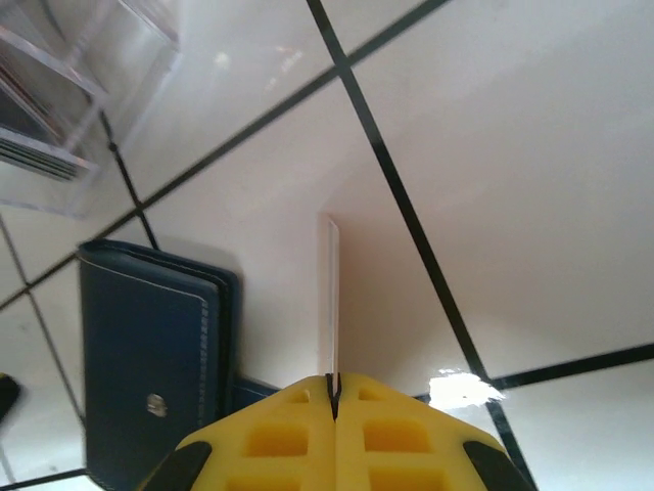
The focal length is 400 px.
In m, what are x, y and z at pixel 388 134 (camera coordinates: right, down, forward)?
(0.017, -0.032, 0.113)

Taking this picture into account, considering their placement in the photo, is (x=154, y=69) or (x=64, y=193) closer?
(x=154, y=69)

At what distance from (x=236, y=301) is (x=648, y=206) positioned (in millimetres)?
121

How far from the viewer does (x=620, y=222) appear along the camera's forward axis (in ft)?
0.305

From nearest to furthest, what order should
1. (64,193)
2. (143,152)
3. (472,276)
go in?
(472,276) → (143,152) → (64,193)

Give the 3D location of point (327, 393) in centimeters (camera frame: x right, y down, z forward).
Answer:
(0.0, 2.8, 7.9)

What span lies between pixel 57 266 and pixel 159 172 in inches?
3.40

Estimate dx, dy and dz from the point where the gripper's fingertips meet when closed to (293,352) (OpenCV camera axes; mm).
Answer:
(-13, 1, 47)

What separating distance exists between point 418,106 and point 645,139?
52 mm

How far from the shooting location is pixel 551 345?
4.09 inches

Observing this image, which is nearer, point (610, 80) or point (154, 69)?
point (610, 80)

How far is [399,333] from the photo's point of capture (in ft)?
0.399

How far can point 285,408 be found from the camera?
74mm

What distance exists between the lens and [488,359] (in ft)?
0.365

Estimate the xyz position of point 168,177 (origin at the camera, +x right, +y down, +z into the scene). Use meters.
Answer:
(-0.060, -0.027, 0.152)

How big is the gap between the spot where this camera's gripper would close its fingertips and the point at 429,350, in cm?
3.8

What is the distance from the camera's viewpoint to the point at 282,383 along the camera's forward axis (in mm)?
144

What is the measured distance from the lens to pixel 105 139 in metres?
0.164

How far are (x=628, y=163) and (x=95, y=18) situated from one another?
18.5cm

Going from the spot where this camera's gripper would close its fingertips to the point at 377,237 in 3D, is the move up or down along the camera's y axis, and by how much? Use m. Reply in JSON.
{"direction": "up", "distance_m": 0.038}

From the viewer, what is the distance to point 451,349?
0.379 ft

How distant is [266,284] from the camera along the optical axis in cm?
14.1

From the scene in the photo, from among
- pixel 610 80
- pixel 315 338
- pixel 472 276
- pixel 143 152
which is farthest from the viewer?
pixel 143 152

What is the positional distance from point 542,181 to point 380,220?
0.043 m

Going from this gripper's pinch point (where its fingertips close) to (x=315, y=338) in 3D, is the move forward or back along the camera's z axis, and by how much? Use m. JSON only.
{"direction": "forward", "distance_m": 0.042}

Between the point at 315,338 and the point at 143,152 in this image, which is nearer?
the point at 315,338
